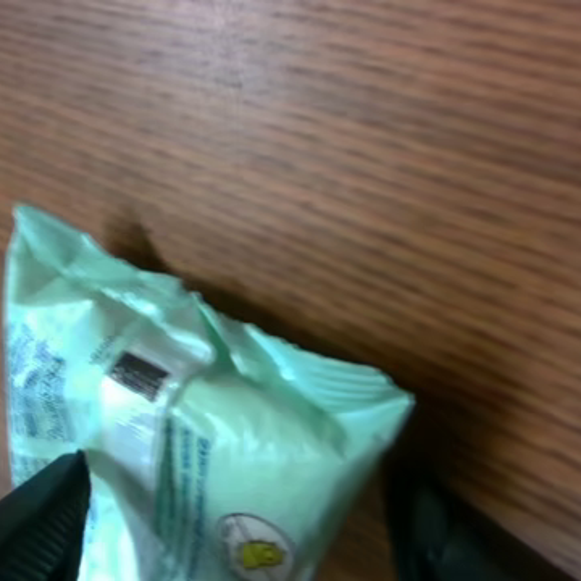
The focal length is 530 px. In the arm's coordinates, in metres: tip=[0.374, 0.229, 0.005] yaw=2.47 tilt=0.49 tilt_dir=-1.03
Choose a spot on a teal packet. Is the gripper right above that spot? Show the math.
Teal packet: at (234, 428)
Going straight down, the gripper lands at: (237, 481)
Error right in the picture ≈ 0.006 m
Error up in the picture ≈ 0.019 m
Picture right, in the arm's axes = (cos(yaw), sin(yaw)) = (cos(2.47), sin(2.47)) = (-0.783, 0.622)
Picture up, in the arm's axes = (-sin(yaw), cos(yaw)) = (-0.622, -0.783)
Move = error right × picture right + error up × picture up = 0.006 × (-0.783, 0.622) + 0.019 × (-0.622, -0.783) = (-0.017, -0.011) m
New position = tip + move = (0.374, 0.229) + (-0.017, -0.011) = (0.357, 0.218) m
Distance to move = √((-0.017)² + (-0.011)²) = 0.02025 m
Lined up (within 0.02 m)? 0.02025 ≥ 0.02, so no
